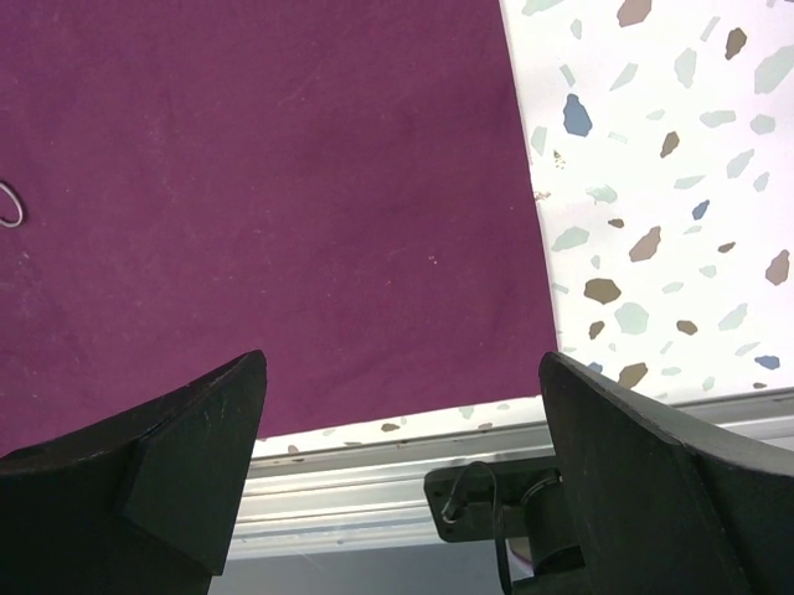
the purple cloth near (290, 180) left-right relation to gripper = left
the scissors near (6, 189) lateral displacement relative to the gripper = left by 23.3 cm
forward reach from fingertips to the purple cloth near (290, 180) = 14.2 cm
